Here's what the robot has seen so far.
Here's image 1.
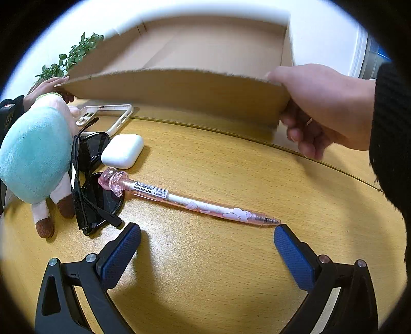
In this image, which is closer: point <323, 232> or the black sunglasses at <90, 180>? Point <323, 232>
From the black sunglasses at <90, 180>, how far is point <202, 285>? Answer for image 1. Approximately 15.1 centimeters
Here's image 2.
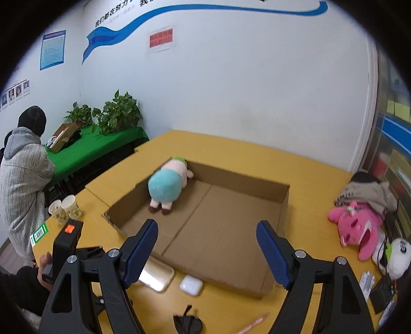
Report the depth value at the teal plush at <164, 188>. Approximately 43.5 centimeters
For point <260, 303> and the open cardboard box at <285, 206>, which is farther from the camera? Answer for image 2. The open cardboard box at <285, 206>
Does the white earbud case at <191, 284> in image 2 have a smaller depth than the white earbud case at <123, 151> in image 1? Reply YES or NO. NO
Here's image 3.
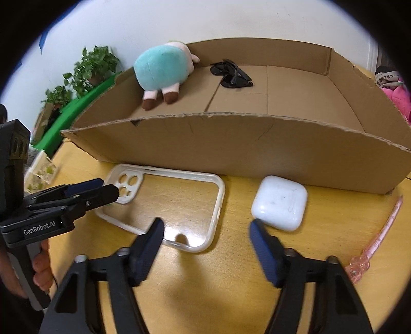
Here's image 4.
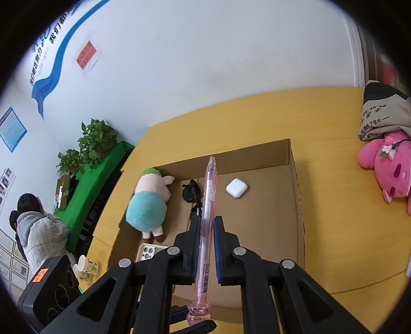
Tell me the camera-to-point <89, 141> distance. Approximately 93.5 centimeters
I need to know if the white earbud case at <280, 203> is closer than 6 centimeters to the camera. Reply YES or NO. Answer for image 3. NO
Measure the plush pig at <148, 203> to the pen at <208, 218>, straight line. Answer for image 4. Approximately 28.5 centimeters
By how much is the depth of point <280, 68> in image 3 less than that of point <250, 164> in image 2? 45.2 centimeters
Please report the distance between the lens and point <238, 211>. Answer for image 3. Approximately 13.0 centimeters
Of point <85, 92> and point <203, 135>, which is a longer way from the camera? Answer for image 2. Point <85, 92>
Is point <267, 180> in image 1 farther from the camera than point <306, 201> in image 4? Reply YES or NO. NO
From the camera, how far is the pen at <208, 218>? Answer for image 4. Approximately 11.9 centimeters
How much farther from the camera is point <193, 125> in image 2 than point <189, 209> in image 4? 64.5 centimeters
